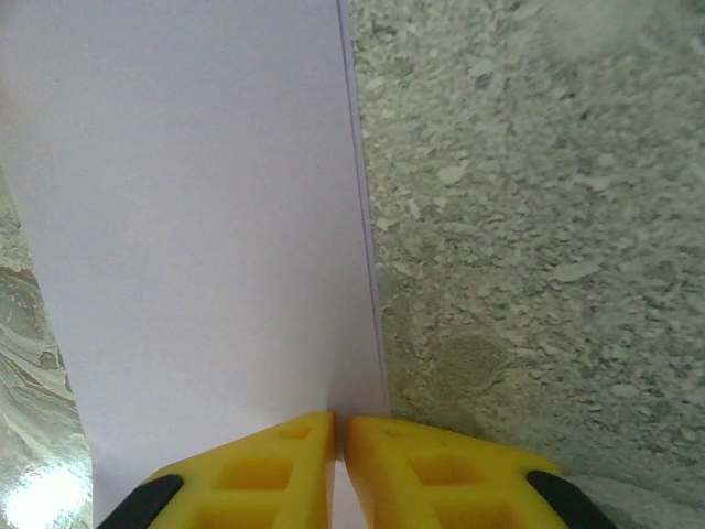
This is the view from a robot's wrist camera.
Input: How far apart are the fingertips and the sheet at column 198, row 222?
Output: about 55 mm
